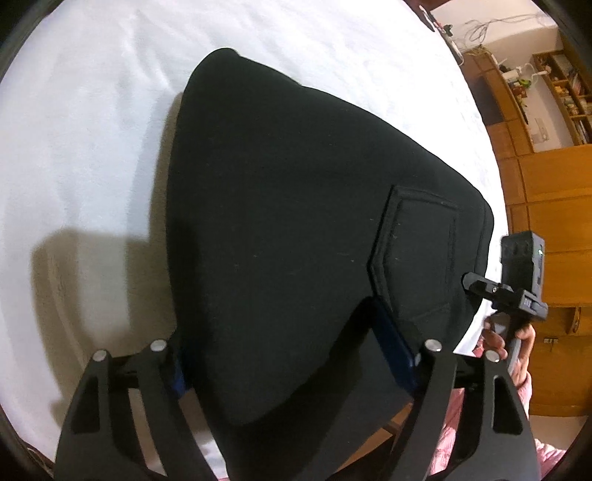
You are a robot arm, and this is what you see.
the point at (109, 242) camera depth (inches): 3.6
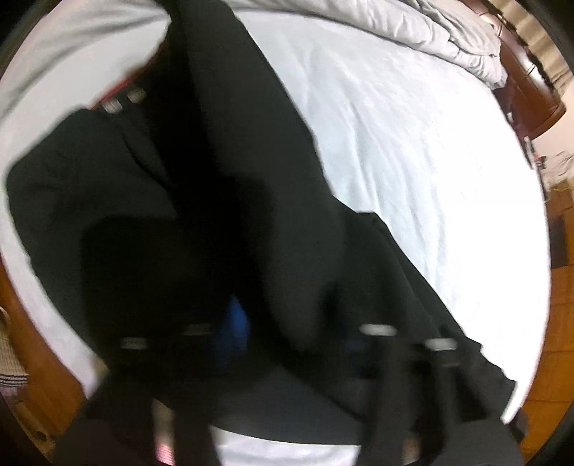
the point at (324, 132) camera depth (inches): 7.5
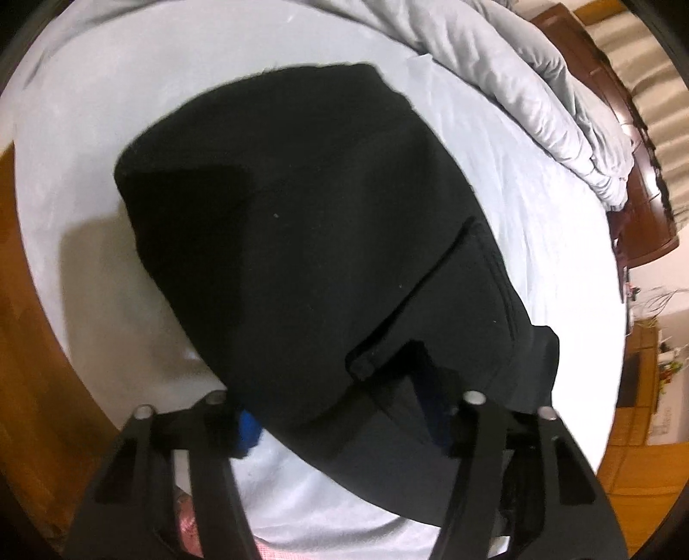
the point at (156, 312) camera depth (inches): 4.2
